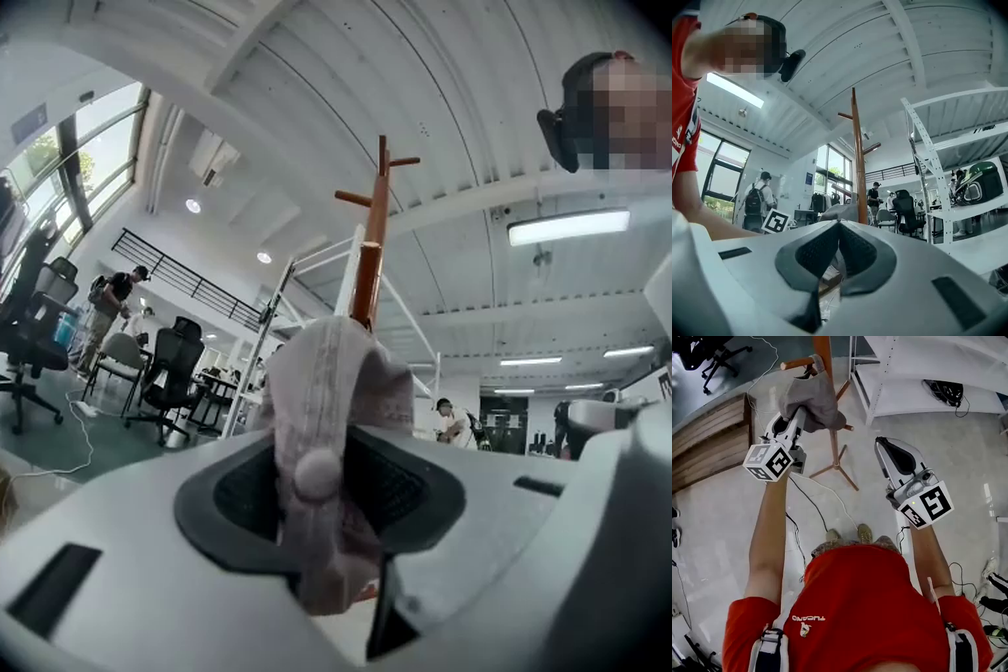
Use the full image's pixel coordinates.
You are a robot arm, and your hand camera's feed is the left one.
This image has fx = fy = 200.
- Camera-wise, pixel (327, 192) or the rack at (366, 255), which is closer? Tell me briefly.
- Depth-wise, of pixel (327, 192) and the rack at (366, 255), the nearer is the rack at (366, 255).
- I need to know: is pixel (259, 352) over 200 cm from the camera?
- Nope
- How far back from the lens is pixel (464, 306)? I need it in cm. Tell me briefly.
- From the viewpoint of this photo, pixel (464, 306) is 276.2 cm away.
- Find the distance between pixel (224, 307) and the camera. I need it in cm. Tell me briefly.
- In camera coordinates, pixel (224, 307) has a depth of 548.6 cm.
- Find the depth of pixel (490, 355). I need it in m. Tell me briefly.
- The distance from the camera to pixel (490, 355) is 3.999 m.
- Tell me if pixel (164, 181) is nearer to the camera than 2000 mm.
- Nope
